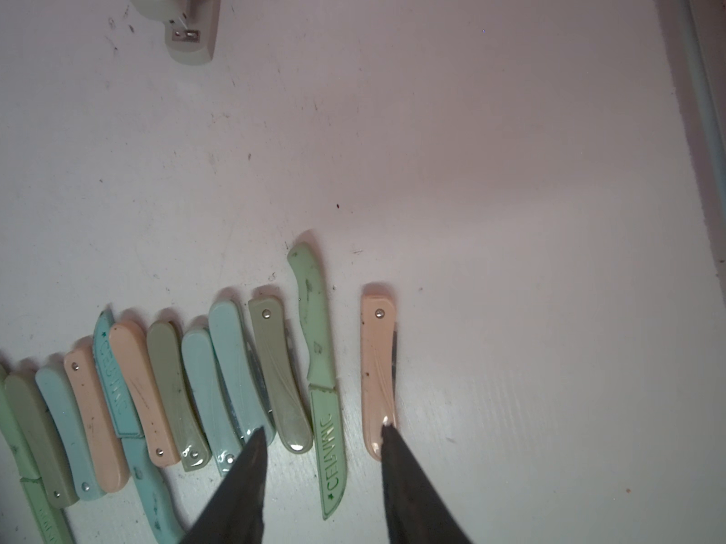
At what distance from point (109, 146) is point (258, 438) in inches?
8.87

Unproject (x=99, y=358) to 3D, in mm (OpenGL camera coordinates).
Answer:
(-189, -58, -200)

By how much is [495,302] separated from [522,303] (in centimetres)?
1.6

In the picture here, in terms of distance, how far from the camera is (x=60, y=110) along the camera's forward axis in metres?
0.196

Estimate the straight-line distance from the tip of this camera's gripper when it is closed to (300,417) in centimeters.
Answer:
11.4

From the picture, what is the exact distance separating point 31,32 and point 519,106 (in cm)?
33.7

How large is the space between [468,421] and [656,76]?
0.731 ft

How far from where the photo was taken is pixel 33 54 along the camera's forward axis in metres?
0.194

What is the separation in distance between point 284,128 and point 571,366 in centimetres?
23.1

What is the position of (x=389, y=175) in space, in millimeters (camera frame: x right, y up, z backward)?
(15, 58, -198)

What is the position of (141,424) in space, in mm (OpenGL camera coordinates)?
(-155, -99, -198)

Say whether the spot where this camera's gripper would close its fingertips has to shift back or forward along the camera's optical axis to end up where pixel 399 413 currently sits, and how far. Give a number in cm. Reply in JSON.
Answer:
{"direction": "forward", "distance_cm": 11.2}

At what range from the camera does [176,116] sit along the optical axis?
19.7 cm

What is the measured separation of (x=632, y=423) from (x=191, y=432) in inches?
11.15

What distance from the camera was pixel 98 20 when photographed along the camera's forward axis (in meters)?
0.194

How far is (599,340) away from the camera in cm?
20.3

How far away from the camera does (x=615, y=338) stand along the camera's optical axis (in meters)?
0.203

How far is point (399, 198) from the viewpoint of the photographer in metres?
0.198

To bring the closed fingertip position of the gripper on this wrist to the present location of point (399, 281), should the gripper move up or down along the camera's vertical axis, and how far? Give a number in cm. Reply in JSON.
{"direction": "up", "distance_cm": 4.5}

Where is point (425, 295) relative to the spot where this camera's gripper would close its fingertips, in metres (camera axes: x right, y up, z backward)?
(0.048, 0.036, -0.107)

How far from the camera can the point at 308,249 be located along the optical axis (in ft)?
0.629

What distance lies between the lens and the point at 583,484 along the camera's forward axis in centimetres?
21.0
